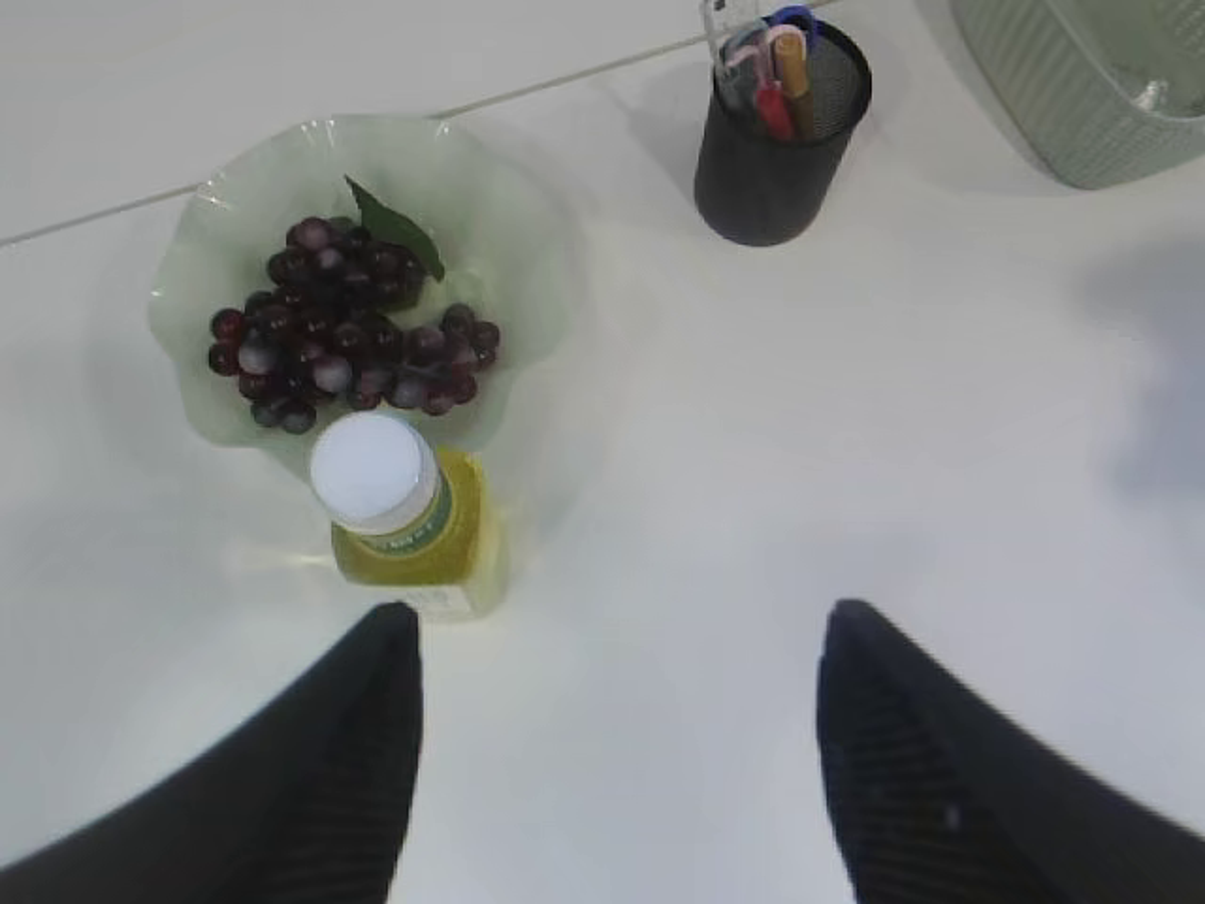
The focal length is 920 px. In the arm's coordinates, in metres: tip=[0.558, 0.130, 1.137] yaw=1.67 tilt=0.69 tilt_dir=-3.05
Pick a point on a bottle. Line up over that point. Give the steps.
Bottle: at (417, 528)
Spot straight below the gripper: (603, 715)
Error right in the image: about -0.068 m
Error up in the image: about 0.060 m
Image right, in the arm's axes = (cos(yaw), sin(yaw)) = (cos(1.67), sin(1.67)) = (-0.099, 0.995)
Image up, in the arm's axes = (-sin(yaw), cos(yaw)) = (-0.995, -0.099)
Move = error right * image right + error up * image up = -0.068 * (-0.099, 0.995) + 0.060 * (-0.995, -0.099) = (-0.053, -0.074) m
Target = tip + move = (0.558, 0.130) + (-0.053, -0.074) = (0.505, 0.056) m
Length of the move = sqrt((-0.053)^2 + (-0.074)^2) = 0.091 m
Lined up before moving (within 0.02 m)? 0.091 >= 0.02, so no
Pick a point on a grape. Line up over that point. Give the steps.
Grape: at (223, 353)
Spot straight below the gripper: (603, 715)
Error right in the image: about -0.191 m
Error up in the image: about 0.170 m
Image right, in the arm's axes = (cos(yaw), sin(yaw)) = (cos(1.67), sin(1.67)) = (-0.099, 0.995)
Image up, in the arm's axes = (-sin(yaw), cos(yaw)) = (-0.995, -0.099)
Move = error right * image right + error up * image up = -0.191 * (-0.099, 0.995) + 0.170 * (-0.995, -0.099) = (-0.150, -0.207) m
Target = tip + move = (0.558, 0.130) + (-0.150, -0.207) = (0.408, -0.077) m
Length of the move = sqrt((-0.150)^2 + (-0.207)^2) = 0.256 m
Lined up before moving (within 0.02 m)? 0.256 >= 0.02, so no
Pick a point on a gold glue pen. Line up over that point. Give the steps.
Gold glue pen: at (787, 46)
Spot straight below the gripper: (603, 715)
Error right in the image: about 0.085 m
Error up in the image: about 0.304 m
Image right, in the arm's axes = (cos(yaw), sin(yaw)) = (cos(1.67), sin(1.67)) = (-0.099, 0.995)
Image up, in the arm's axes = (-sin(yaw), cos(yaw)) = (-0.995, -0.099)
Move = error right * image right + error up * image up = 0.085 * (-0.099, 0.995) + 0.304 * (-0.995, -0.099) = (-0.311, 0.054) m
Target = tip + move = (0.558, 0.130) + (-0.311, 0.054) = (0.247, 0.184) m
Length of the move = sqrt((-0.311)^2 + 0.054^2) = 0.316 m
Lined up before moving (within 0.02 m)? 0.316 >= 0.02, so no
